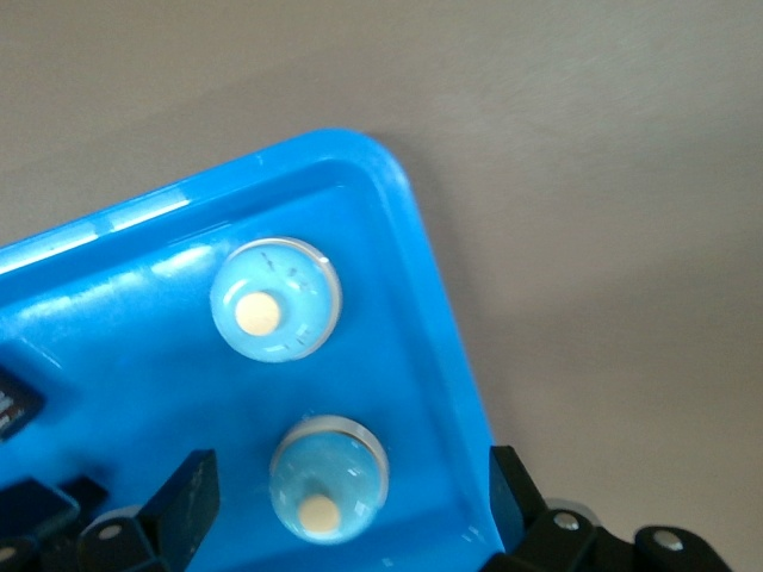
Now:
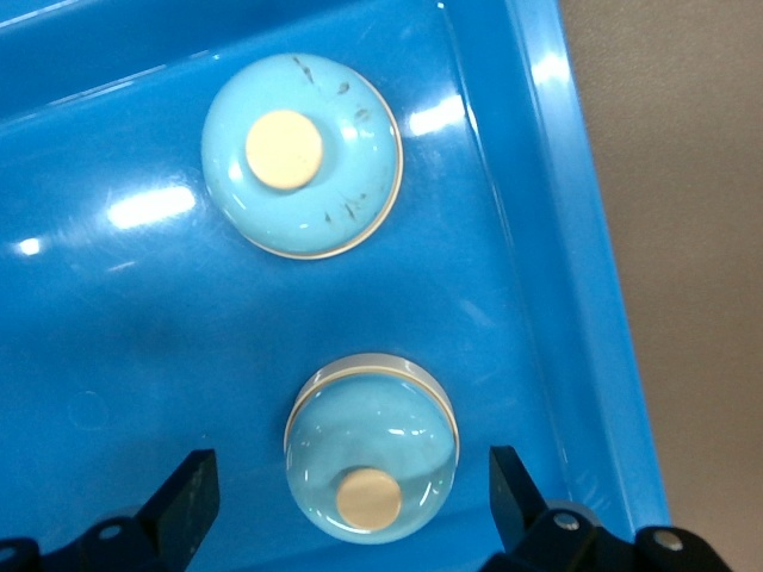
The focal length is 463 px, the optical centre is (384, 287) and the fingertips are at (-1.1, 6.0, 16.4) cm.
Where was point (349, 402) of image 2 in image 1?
[309, 451]
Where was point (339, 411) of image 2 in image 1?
[302, 457]
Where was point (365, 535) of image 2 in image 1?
[318, 539]
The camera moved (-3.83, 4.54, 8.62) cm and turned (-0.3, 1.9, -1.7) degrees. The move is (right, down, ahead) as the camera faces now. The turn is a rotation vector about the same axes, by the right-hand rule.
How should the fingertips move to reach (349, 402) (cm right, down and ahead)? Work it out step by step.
In image 1: (309, 451)
Lens distortion: small
With the camera's turn undone = (309, 451) rotated by (0.3, -1.9, 1.7) degrees = (288, 447)
Parallax in x = 288 − 349 = -61 px
Pixels from centre = 288 − 384 = -96 px
Depth = (focal length × move right − pixels from centre × move ahead) ÷ parallax = (463 × (-3.83) − (-96) × 8.62) ÷ (-61) = (-1773.29 − (-827.52)) ÷ (-61) = -945.77 ÷ (-61) = 15.5 cm
Right of the camera = (x − centre x) × depth ÷ focal length = (349 − 384) × 15.5 ÷ 463 = -1.2 cm
Down from the camera = (y − centre y) × depth ÷ focal length = (402 − 287) × 15.5 ÷ 463 = 3.8 cm
Offset = (right, down, depth) − fingertips = (-1.2, 3.8, 15.5) − (-1.1, 6.0, 16.4) = (-0.1, -2.2, -0.9) cm
Between the fingers? no
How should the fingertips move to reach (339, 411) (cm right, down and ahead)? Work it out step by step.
In image 1: (302, 457)
Lens distortion: small
With the camera's turn undone = (302, 457) rotated by (0.3, -1.9, 1.7) degrees = (281, 453)
Parallax in x = 281 − 339 = -58 px
Pixels from centre = 281 − 384 = -103 px
Depth = (focal length × move right − pixels from centre × move ahead) ÷ parallax = (463 × (-3.83) − (-103) × 8.62) ÷ (-58) = (-1773.29 − (-887.86)) ÷ (-58) = -885.43 ÷ (-58) = 15.3 cm
Right of the camera = (x − centre x) × depth ÷ focal length = (339 − 384) × 15.3 ÷ 463 = -1.5 cm
Down from the camera = (y − centre y) × depth ÷ focal length = (411 − 287) × 15.3 ÷ 463 = 4.1 cm
Offset = (right, down, depth) − fingertips = (-1.5, 4.1, 15.3) − (-1.1, 6.0, 16.4) = (-0.4, -1.9, -1.1) cm
Between the fingers? no
